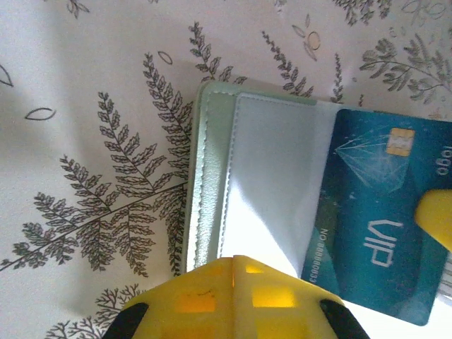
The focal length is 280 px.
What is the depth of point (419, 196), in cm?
11.1
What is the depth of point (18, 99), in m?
0.069
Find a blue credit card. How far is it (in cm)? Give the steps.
Pixel: (369, 254)
Opposite edges: (365, 306), (406, 117)
Apparent span = sqrt((406 - 365)^2 + (306 - 117)^2) = 193 px
Real span: about 8.3 cm
Depth = focal length * real span / apparent span = 280 * 8.3 / 193 = 12.0 cm
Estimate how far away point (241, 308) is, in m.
0.061
